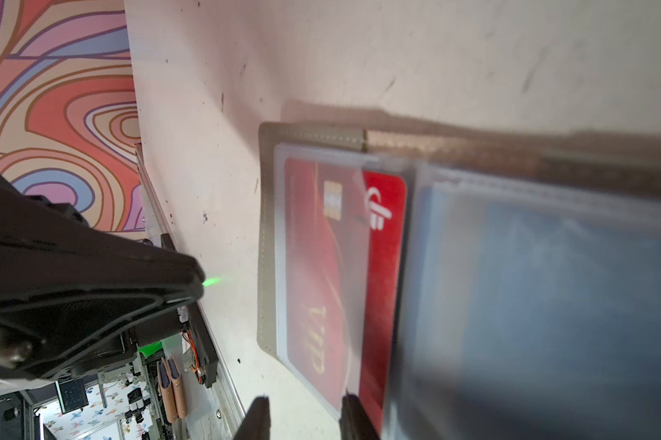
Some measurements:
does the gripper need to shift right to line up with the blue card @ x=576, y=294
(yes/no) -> Yes
